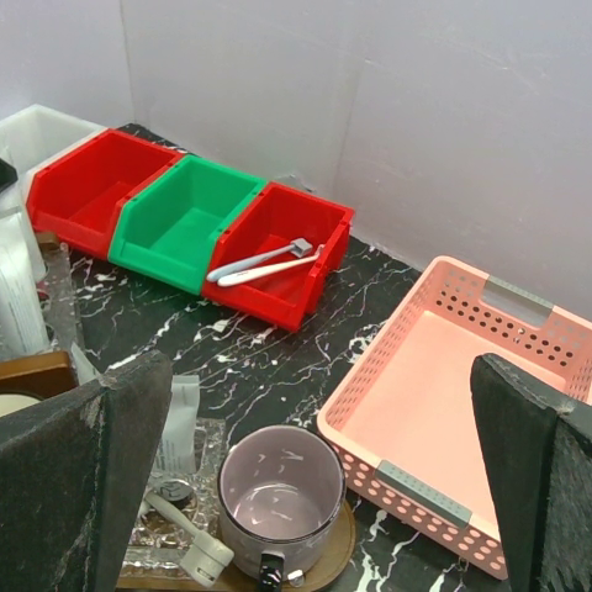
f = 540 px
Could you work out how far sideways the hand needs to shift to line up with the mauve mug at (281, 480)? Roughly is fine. Left by 43 millimeters.
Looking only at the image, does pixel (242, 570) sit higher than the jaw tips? No.
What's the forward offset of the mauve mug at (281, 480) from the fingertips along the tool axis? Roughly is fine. 85 millimeters.
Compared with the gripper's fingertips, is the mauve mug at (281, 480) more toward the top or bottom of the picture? Bottom.
